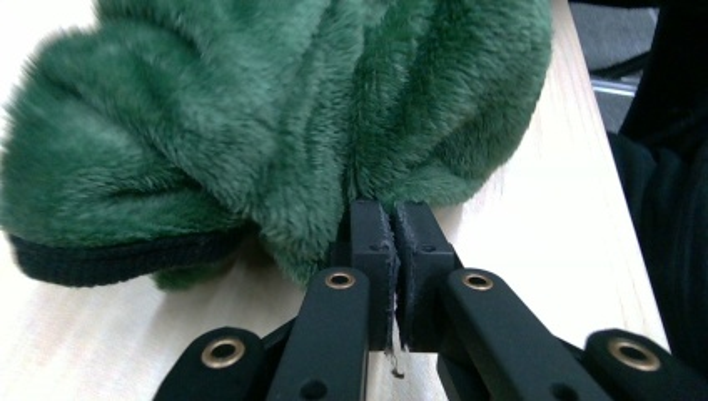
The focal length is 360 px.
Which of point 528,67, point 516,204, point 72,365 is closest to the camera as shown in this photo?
point 528,67

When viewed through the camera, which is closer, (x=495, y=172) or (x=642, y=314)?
(x=642, y=314)

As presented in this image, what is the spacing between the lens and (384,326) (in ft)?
0.265

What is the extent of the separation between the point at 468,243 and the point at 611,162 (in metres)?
0.082

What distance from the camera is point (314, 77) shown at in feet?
0.342

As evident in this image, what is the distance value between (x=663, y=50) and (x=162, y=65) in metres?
0.379

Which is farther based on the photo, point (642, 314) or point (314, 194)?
point (642, 314)

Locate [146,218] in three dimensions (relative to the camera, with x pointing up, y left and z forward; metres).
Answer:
(-0.005, 0.054, 0.094)

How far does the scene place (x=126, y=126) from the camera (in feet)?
0.292

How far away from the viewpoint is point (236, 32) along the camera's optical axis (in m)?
0.097

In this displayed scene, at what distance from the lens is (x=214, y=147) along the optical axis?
0.093m

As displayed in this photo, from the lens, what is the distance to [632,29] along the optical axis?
131.1 centimetres

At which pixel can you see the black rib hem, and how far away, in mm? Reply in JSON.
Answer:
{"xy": [117, 258], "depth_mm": 94}

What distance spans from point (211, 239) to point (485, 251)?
9.3cm

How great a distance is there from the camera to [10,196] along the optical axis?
0.087 metres

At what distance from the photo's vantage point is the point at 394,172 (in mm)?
96

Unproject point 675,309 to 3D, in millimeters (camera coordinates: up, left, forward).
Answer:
(-56, -165, 185)

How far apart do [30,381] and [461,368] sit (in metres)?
0.122
